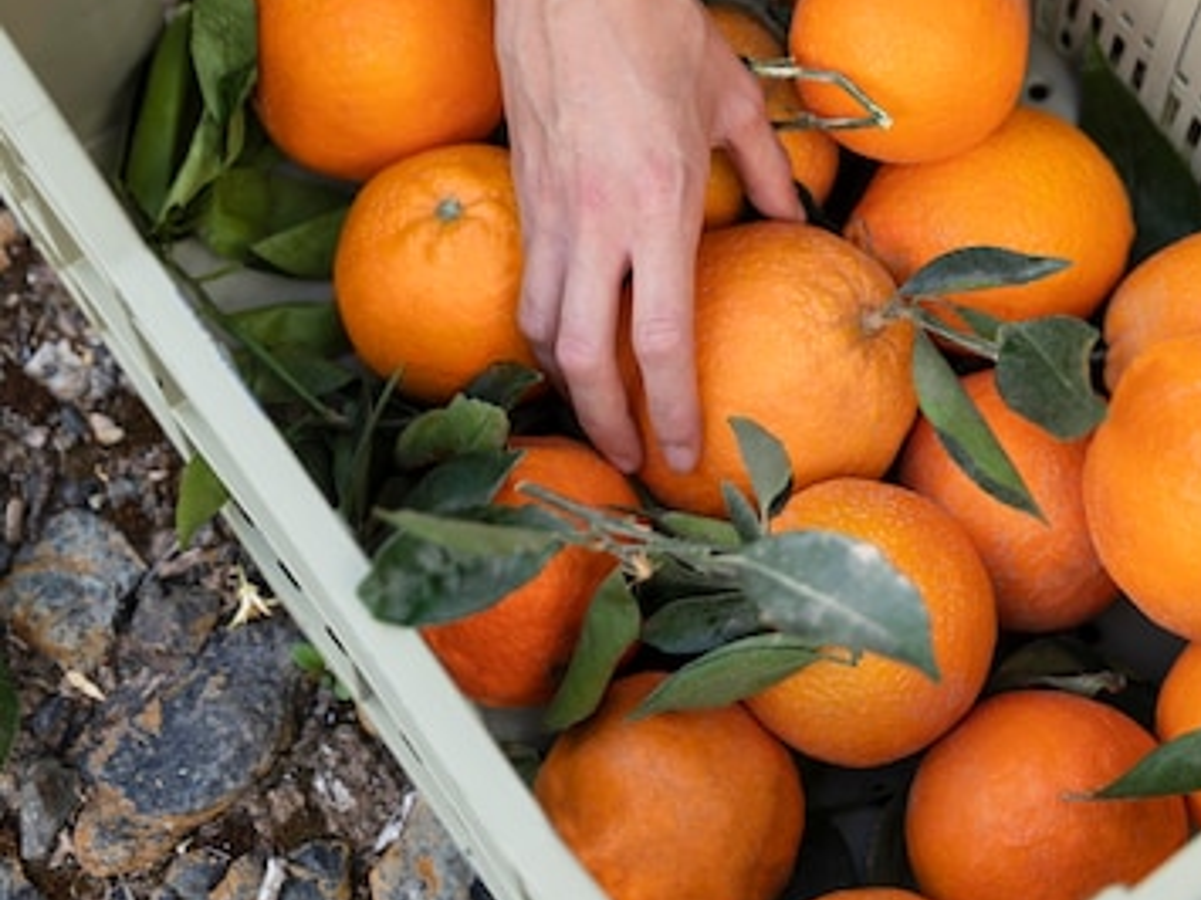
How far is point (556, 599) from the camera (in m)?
0.87
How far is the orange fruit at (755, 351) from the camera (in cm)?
88.2
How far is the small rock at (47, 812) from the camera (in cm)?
110.9
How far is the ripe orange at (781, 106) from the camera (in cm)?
98.3
